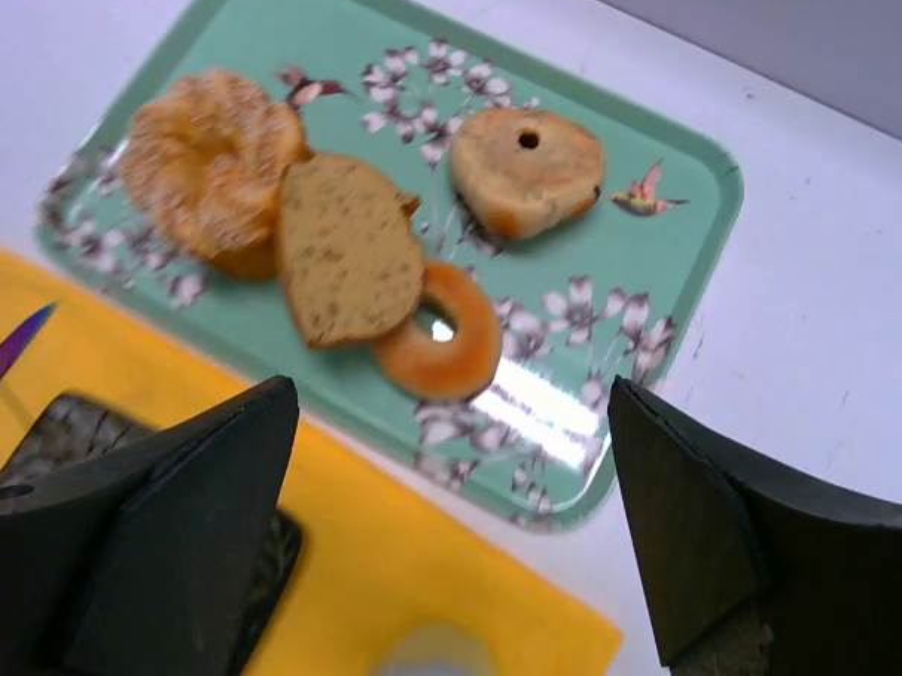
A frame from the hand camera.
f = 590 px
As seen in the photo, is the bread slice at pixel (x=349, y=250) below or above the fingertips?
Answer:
above
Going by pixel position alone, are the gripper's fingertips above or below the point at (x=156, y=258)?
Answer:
below
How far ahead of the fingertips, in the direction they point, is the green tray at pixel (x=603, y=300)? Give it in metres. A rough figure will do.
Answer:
0.19
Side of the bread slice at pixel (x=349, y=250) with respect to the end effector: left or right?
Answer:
left
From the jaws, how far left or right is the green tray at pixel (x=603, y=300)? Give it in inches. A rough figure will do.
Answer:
right 4
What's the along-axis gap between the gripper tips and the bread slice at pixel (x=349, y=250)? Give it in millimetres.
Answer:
166
